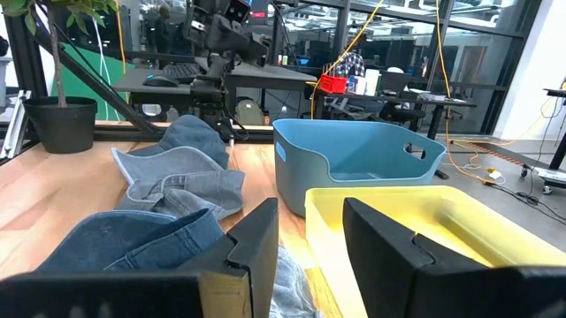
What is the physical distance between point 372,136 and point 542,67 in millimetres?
5416

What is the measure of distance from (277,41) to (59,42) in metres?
1.258

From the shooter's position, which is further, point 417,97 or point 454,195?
point 417,97

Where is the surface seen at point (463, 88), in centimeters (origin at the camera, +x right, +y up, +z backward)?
(290.2, 117.0, -467.4)

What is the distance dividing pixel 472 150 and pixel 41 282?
499.4 cm

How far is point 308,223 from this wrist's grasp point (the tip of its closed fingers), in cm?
28.6

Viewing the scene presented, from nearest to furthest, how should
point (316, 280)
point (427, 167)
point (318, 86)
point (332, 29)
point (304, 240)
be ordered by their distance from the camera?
point (316, 280), point (304, 240), point (427, 167), point (318, 86), point (332, 29)

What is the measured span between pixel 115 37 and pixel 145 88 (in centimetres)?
317.8

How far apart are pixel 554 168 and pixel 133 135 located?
4.447 metres

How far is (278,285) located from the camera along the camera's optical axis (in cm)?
23.0

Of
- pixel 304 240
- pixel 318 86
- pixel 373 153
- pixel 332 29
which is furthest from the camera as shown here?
pixel 332 29

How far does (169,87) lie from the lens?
3.628 feet

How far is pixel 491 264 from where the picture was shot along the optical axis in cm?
37.6

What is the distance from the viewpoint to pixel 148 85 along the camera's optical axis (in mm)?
1114

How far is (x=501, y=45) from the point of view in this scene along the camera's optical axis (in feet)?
14.885

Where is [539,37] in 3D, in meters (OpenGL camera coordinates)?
(3.783, 1.836, -4.251)

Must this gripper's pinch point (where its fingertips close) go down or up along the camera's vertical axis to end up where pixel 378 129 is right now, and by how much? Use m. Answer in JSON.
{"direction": "up", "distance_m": 0.084}

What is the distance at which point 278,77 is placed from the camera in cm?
124.7

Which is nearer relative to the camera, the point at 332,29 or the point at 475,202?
the point at 475,202

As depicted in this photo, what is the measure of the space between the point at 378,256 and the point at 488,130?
19.779 ft

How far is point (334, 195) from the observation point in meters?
0.405

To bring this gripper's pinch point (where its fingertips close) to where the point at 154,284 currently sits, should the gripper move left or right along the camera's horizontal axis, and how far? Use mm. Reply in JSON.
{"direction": "left", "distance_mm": 27}

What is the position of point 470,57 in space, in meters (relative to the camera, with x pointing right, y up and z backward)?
(2.911, 1.628, -4.524)

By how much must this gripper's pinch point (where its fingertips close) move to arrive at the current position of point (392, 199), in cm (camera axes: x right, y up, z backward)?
(14.7, -4.1, -32.2)

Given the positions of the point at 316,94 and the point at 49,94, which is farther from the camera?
the point at 316,94

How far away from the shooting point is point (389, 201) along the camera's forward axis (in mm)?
434

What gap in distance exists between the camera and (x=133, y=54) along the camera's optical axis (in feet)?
12.247
